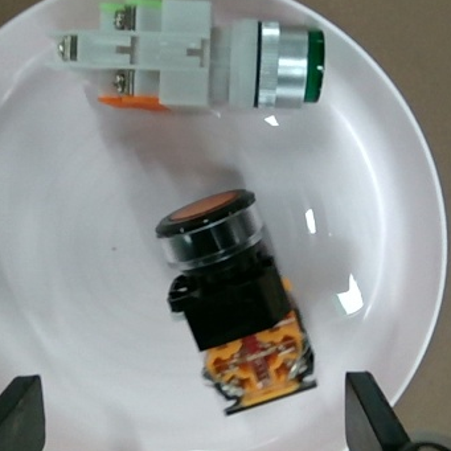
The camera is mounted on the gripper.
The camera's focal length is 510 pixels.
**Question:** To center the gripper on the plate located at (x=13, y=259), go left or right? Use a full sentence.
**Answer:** The side of the gripper that the plate located at (x=13, y=259) is on is the left.

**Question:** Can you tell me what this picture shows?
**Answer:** Two push-button switches, one with a green cap and one with an orange-red cap, lie on a shiny white plate, with dark gripper fingertips at the bottom corners.

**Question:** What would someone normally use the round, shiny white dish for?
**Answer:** It is normally used for serving or holding food.

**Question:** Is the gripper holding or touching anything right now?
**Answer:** No, its fingers are open and nothing is held between them.

